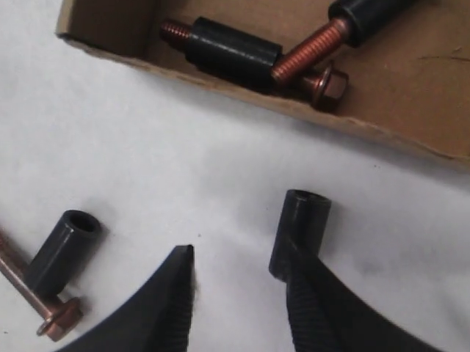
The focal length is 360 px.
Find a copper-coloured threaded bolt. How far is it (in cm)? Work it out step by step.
Pixel: (330, 37)
Edges: (274, 78), (348, 24)
Size in the image = √((348 - 274)² + (78 - 24)²) = 92 px
Physical size ≈ 3.3 cm
Distance from the camera = focal length × physical size / size in the image = 360 × 3.3 / 92 = 12.9 cm
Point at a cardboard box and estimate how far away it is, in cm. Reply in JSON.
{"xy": [407, 102], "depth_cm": 15.2}
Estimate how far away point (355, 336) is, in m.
0.069
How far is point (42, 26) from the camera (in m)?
0.163
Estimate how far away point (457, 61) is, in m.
0.148
